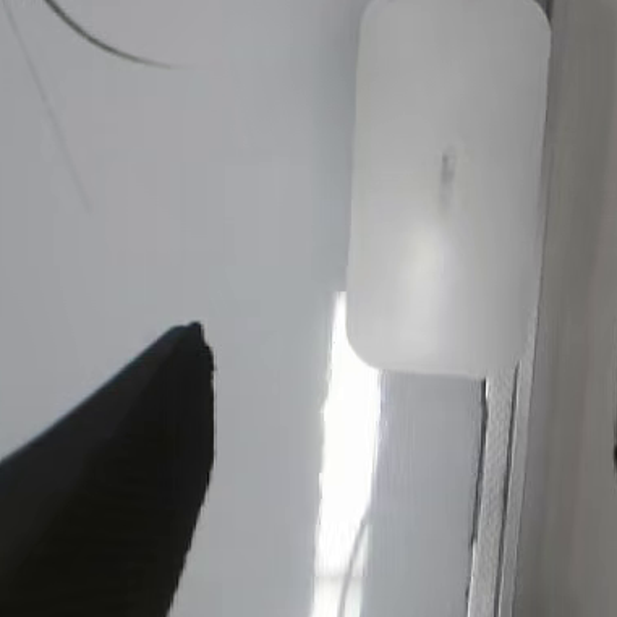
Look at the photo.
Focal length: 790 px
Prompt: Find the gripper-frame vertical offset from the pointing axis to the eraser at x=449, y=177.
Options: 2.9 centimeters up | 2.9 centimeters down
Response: 2.9 centimeters down

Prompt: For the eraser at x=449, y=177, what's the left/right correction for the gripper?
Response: 1.6 centimeters to the right

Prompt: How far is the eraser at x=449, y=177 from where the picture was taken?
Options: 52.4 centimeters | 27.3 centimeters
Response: 27.3 centimeters

